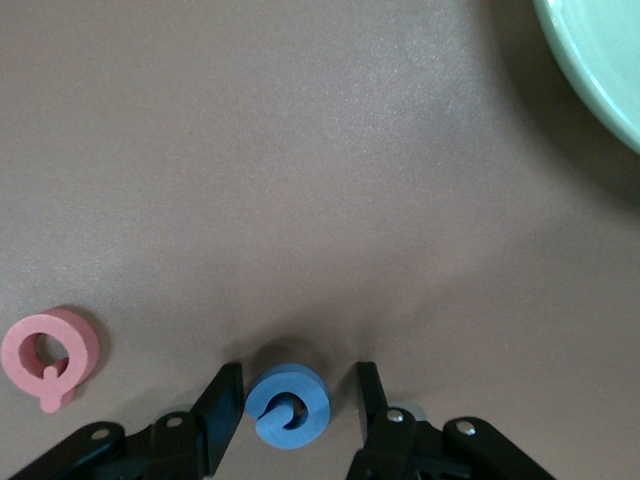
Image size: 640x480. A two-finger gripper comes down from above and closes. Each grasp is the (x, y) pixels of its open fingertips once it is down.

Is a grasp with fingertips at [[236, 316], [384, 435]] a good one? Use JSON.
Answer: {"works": false, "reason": "slips"}

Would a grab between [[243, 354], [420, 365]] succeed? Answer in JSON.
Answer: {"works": false, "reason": "slips"}

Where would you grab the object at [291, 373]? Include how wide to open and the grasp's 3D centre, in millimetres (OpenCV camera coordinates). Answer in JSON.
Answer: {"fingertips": [[221, 390], [355, 411]], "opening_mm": 54, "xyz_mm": [-13, 64, 154]}

